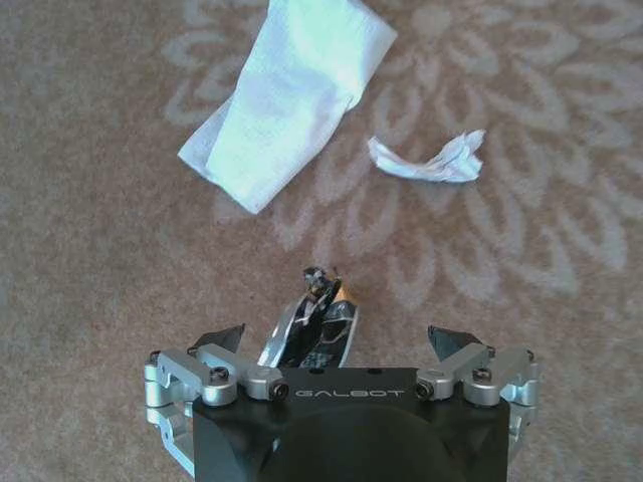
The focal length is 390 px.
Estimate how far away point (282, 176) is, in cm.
28.7
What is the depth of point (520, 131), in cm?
28.6
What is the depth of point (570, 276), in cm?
26.3
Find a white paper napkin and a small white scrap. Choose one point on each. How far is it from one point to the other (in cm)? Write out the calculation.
White paper napkin: pixel (317, 52), depth ≈ 27.4 cm
Small white scrap: pixel (456, 165), depth ≈ 27.3 cm
Offset in the image plane ≈ 12.5 cm
Depth offset = 27.4 − 27.3 = 0.1 cm
Straight-line distance = √(offset in the image plane² + depth offset²) = √(12.5² + 0.1²) = 12.5 cm
